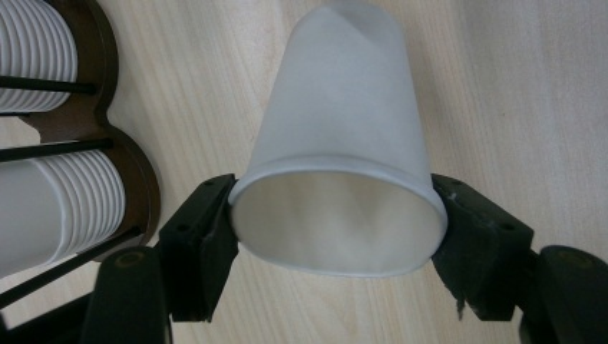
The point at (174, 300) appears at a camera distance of 0.07 m.
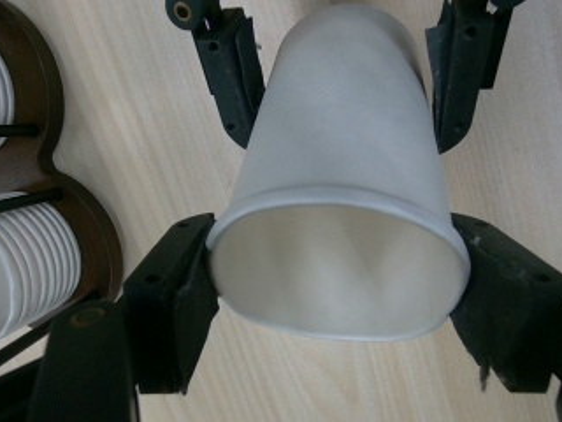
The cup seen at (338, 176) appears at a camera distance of 0.06 m.
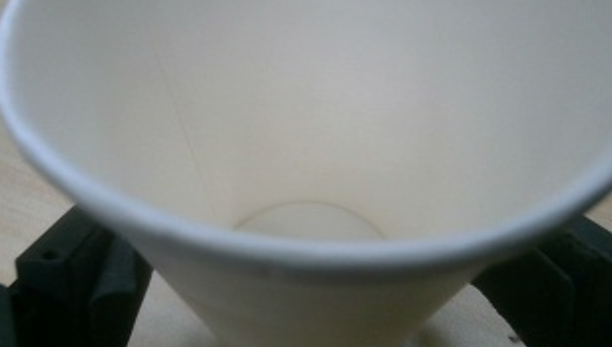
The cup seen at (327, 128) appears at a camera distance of 0.11 m.
